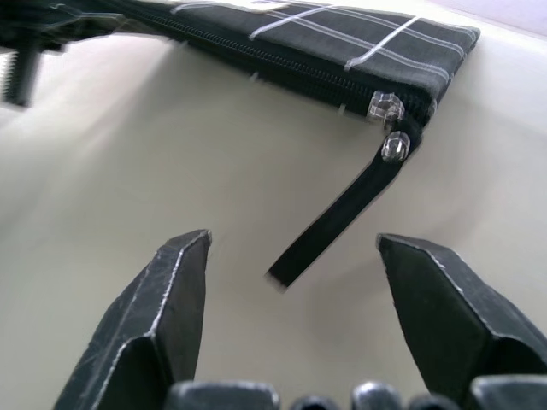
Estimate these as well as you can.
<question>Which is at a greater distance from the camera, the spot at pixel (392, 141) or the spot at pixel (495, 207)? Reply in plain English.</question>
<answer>The more distant is the spot at pixel (495, 207).</answer>
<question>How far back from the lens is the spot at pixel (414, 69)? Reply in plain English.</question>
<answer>Maybe 14.0 cm.</answer>
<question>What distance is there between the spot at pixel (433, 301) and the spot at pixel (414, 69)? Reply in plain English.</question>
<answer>About 10.7 cm.</answer>
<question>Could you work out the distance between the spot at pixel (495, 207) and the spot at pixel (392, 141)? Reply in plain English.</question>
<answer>Around 7.0 cm.</answer>
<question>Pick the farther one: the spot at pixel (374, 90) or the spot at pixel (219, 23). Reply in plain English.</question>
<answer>That would be the spot at pixel (219, 23).</answer>
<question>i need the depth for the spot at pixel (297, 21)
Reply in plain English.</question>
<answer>It's roughly 17.2 cm from the lens.</answer>
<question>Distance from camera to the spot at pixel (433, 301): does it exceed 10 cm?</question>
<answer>Nope</answer>
